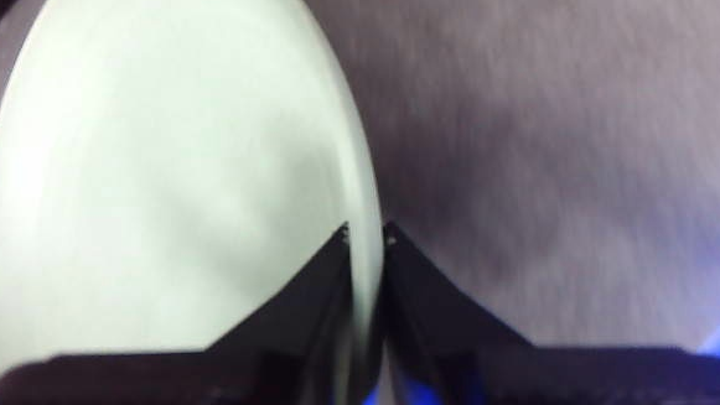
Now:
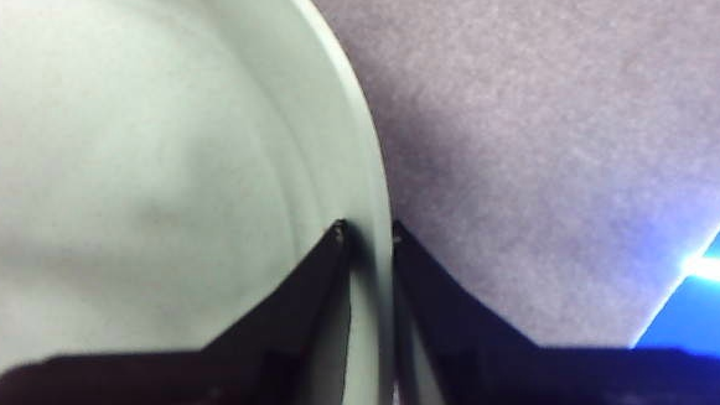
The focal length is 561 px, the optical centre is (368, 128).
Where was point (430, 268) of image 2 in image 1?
on the gripper
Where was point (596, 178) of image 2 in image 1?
out of view
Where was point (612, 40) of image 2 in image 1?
out of view
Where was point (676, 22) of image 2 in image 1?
out of view
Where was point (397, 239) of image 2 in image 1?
on the gripper
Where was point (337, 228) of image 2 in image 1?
on the gripper
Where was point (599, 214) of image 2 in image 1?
out of view
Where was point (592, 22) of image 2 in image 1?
out of view
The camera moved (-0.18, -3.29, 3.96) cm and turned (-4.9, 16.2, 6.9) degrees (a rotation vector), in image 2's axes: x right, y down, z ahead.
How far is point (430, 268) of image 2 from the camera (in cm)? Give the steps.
In image 1: it moves with the camera, so can't triangulate
Depth: about 10.5 cm
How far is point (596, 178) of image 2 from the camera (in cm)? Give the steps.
In image 1: out of view, so can't triangulate
Depth: about 13.7 cm
